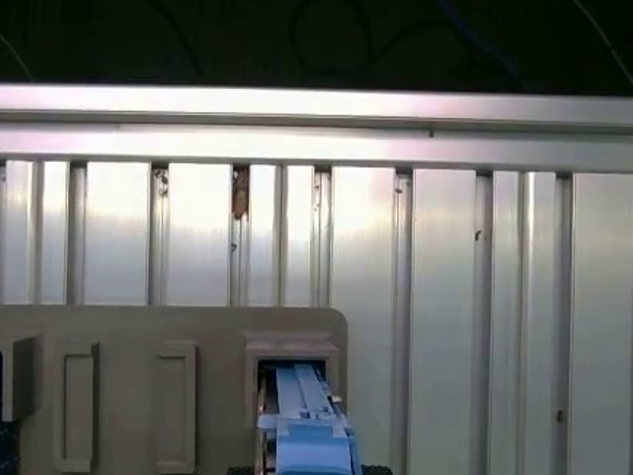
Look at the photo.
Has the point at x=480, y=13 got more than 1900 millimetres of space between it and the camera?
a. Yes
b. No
b
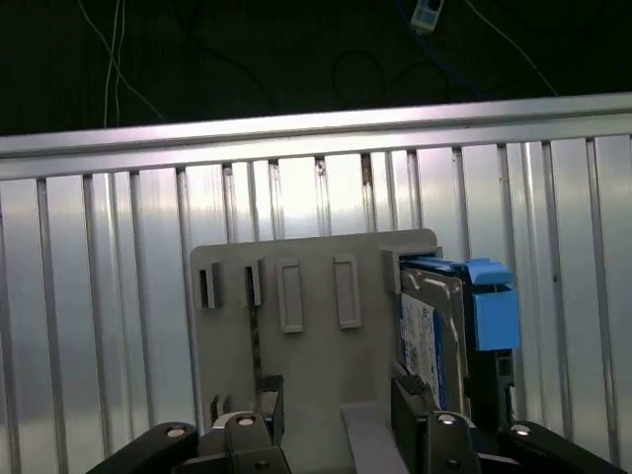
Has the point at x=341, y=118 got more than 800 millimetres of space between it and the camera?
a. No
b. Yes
a
